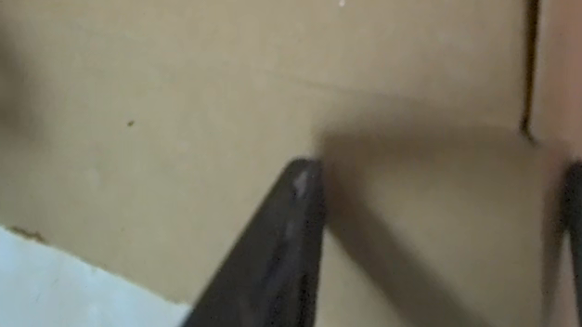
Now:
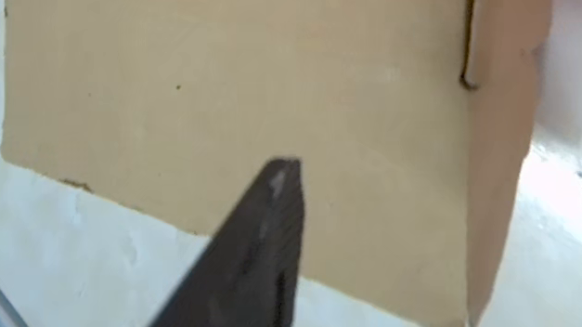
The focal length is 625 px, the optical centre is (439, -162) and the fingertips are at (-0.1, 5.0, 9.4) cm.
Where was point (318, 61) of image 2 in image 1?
[304, 86]
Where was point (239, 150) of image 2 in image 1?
[219, 205]
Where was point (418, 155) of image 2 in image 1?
[460, 229]
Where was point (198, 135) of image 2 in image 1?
[164, 183]
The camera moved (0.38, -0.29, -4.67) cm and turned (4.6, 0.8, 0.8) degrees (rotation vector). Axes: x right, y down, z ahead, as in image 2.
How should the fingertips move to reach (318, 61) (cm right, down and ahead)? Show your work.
In image 1: (304, 86)
Lens distortion: small
With the camera's turn undone = (304, 86) rotated by (-4.6, -0.8, -0.8) degrees = (294, 149)
Disparity in y = 149 - 61 = 88 px
Pixels from centre = 149 - (-162) = 311 px
Depth = (focal length * move down - pixels from centre * move ahead) / disparity = (625 * (-0.29) - 311 * (-4.67)) / 88 = (-181.25 - (-1452.37)) / 88 = 1271.12 / 88 = 14.4 cm
Right of the camera: about -2.8 cm
Down from the camera: about 4.8 cm
Offset = (right, down, depth) - fingertips = (-2.8, 4.8, 14.4) - (-0.1, 5.0, 9.4) = (-2.7, -0.2, 5.0) cm
Is that point where the fingertips would close? no
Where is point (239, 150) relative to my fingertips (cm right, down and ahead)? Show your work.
In image 1: (219, 205)
Lens distortion: small
With the camera's turn undone = (219, 205) rotated by (-4.6, -0.8, -0.8) degrees = (203, 282)
Disparity in y = 282 - 150 = 132 px
Pixels from centre = 282 - (-162) = 444 px
Depth = (focal length * move down - pixels from centre * move ahead) / disparity = (625 * (-0.29) - 444 * (-4.67)) / 132 = (-181.25 - (-2073.48)) / 132 = 1892.23 / 132 = 14.3 cm
Right of the camera: about -4.6 cm
Down from the camera: about 6.7 cm
Offset = (right, down, depth) - fingertips = (-4.6, 6.7, 14.3) - (-0.1, 5.0, 9.4) = (-4.5, 1.7, 4.9) cm
Is that point where the fingertips would close? no
